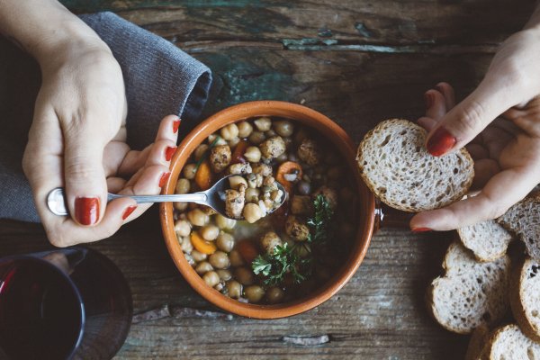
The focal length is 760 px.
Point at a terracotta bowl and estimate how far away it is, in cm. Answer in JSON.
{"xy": [351, 164], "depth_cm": 53.6}
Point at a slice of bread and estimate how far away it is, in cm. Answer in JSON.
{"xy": [411, 168], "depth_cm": 52.6}
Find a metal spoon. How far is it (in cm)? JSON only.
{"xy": [194, 197], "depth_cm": 52.0}
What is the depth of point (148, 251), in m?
0.560
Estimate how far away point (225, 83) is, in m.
0.576
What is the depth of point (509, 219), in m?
0.543
